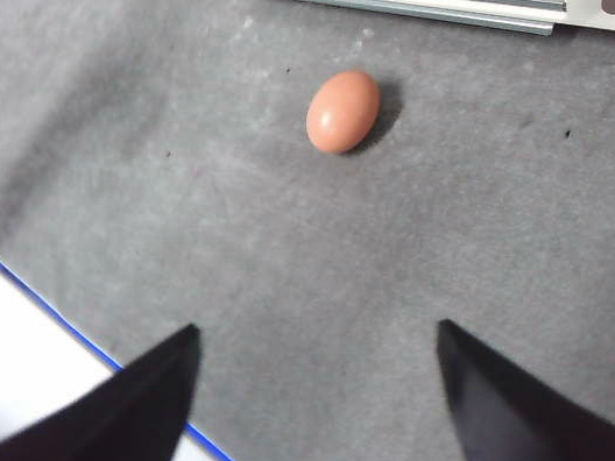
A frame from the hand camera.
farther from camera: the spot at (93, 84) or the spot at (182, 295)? The spot at (93, 84)
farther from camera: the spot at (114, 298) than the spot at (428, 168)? Yes
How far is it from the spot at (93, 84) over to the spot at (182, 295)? 28.0 centimeters
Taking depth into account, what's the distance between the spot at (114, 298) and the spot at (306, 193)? 17.1 centimeters
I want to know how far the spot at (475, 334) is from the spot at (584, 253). 6.9 centimeters
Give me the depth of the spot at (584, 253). 26.9 centimeters
